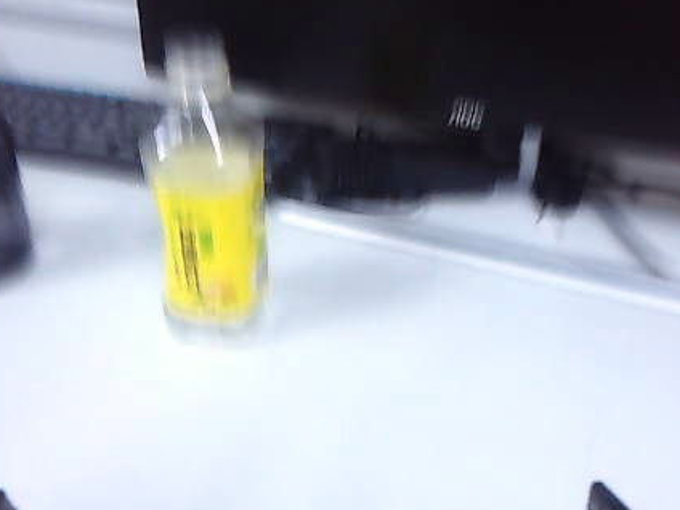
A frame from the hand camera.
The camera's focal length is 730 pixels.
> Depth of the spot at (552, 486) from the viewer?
34.7 centimetres
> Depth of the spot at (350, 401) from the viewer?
39.3 centimetres
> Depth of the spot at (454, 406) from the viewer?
39.0 centimetres
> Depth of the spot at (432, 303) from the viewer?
46.8 centimetres
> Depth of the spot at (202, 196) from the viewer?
37.6 centimetres
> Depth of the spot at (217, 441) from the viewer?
36.8 centimetres
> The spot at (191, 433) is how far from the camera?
37.2 centimetres
